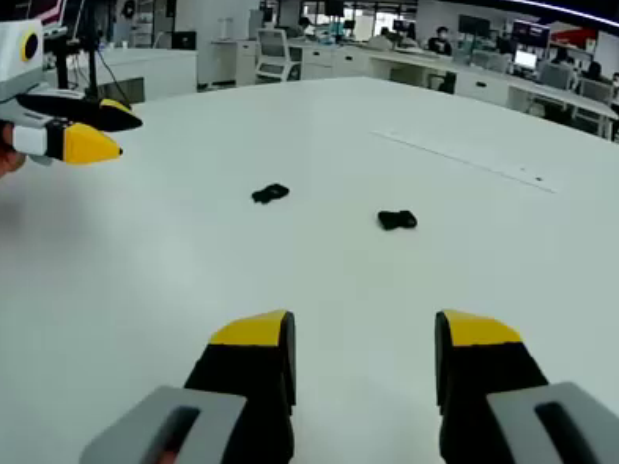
closer to viewer the point at (444,340) vs the point at (103,290)	point at (444,340)
farthest of the point at (339,294) and the point at (229,22)	point at (229,22)
the point at (541,167)-the point at (358,238) closer to camera	point at (358,238)
the point at (528,36)–the point at (339,294) distance (centimetres)	569.7
the point at (528,36) observed depth (centimetres)	364.8
Euclidean the point at (358,238)–the point at (103,290) (centimetres)	19.5
